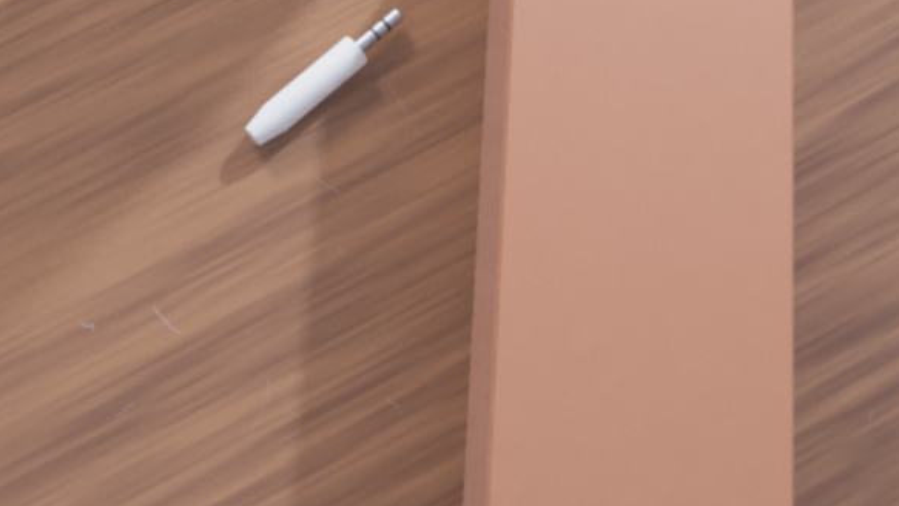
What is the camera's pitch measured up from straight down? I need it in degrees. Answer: 11
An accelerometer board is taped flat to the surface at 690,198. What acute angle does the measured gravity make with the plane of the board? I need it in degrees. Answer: 90
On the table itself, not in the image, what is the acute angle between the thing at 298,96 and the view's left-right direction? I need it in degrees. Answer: 42
